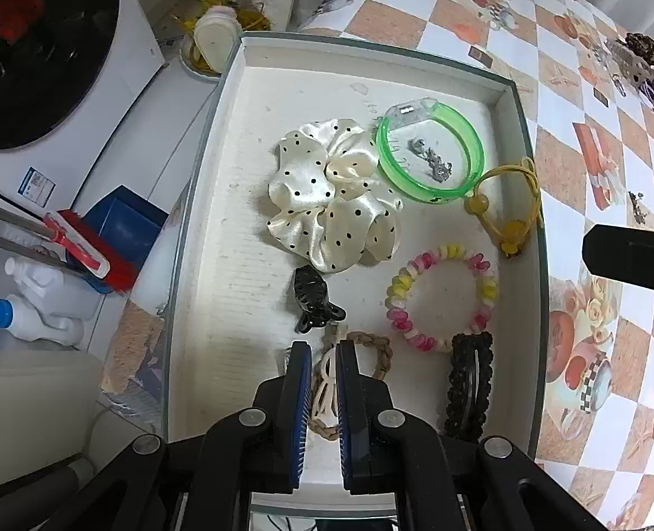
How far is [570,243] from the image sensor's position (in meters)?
0.225

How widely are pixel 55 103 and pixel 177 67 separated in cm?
46.3

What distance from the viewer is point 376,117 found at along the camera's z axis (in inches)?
8.80

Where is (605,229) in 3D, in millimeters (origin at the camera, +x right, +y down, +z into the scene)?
(100, -13, 93)

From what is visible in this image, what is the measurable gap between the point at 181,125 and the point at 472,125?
0.836m

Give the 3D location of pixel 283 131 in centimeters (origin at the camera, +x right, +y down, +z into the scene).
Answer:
(-2.9, -9.0, 21.6)

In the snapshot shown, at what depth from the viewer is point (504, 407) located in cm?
19.1

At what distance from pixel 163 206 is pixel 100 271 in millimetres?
278

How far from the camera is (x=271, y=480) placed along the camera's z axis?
0.221 feet

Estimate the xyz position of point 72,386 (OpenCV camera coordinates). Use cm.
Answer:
(-55.4, 26.5, 56.0)

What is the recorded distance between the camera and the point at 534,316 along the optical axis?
0.598 feet

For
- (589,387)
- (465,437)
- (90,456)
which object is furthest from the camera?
(90,456)

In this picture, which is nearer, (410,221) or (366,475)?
(366,475)

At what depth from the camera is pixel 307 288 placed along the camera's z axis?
183 millimetres

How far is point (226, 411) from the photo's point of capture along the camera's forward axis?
0.180 metres

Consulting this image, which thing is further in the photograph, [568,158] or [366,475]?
[568,158]

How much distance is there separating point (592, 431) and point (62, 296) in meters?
0.885

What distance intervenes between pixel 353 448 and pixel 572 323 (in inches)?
8.94

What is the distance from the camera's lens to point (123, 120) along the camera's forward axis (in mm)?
814

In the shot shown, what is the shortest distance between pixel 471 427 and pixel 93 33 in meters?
0.933

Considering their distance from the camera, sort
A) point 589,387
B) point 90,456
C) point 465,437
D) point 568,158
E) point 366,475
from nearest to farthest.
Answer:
point 366,475 < point 465,437 < point 589,387 < point 568,158 < point 90,456

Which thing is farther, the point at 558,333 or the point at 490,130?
the point at 490,130

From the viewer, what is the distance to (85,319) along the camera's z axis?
0.698 m
